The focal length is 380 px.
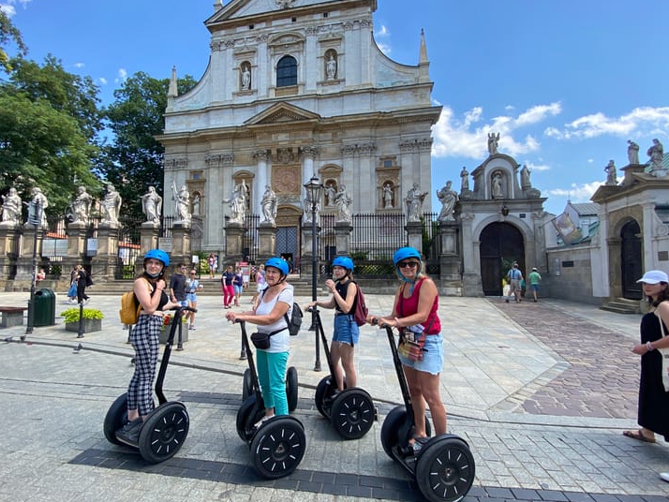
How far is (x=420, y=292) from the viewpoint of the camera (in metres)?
3.08

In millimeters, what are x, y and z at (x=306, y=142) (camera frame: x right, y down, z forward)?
(-2320, -8913, 31190)

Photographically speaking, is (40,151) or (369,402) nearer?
(369,402)

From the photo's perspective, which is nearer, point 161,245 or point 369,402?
point 369,402

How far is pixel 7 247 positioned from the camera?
19.1m

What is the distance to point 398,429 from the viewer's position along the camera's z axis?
10.7ft

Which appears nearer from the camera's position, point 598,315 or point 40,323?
point 40,323

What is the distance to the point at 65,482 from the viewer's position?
2977 millimetres

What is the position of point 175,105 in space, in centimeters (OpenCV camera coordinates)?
(-1488, -1363, 3493)

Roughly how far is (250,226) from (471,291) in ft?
48.7

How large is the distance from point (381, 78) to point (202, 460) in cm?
3339

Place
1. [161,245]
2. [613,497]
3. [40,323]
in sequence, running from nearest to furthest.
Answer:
[613,497], [40,323], [161,245]

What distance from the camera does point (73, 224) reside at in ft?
62.1

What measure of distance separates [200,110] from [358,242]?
70.2 ft

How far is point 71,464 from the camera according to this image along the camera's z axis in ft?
10.7

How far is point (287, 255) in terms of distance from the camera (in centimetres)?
2554

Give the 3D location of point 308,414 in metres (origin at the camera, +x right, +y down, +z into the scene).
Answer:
(-0.31, 1.93, 4.48)

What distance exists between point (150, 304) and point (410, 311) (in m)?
2.24

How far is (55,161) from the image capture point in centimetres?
2511

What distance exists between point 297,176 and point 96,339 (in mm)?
24549

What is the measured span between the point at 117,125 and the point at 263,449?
43.4 metres

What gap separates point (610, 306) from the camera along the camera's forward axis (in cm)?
1456

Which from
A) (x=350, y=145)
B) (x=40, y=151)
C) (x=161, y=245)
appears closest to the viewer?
(x=161, y=245)
